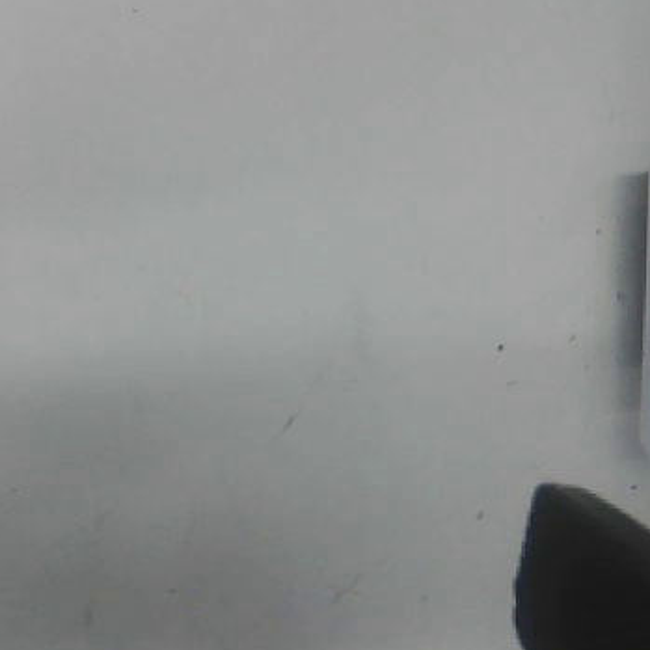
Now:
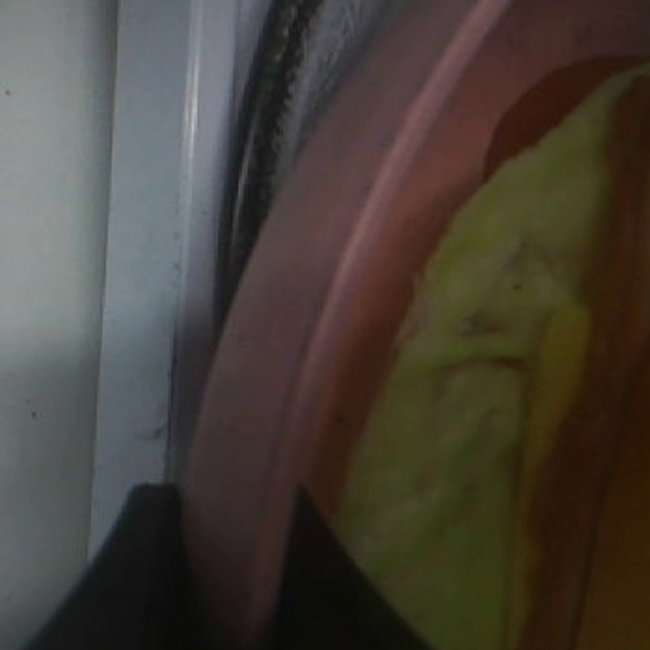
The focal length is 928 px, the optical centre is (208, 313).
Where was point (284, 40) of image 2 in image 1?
out of view
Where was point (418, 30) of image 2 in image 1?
out of view
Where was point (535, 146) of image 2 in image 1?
out of view
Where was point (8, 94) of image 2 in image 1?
out of view
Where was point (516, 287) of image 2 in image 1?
out of view
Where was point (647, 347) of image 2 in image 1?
out of view
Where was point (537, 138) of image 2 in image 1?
out of view
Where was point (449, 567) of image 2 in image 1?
out of view
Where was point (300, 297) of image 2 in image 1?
out of view
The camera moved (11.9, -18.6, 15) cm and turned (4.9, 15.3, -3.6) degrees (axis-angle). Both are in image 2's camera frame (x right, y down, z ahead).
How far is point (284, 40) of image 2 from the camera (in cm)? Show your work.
In image 1: out of view, so can't triangulate
Depth ≈ 15.0 cm
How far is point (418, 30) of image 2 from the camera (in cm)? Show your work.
In image 1: out of view, so can't triangulate
Depth ≈ 9.5 cm
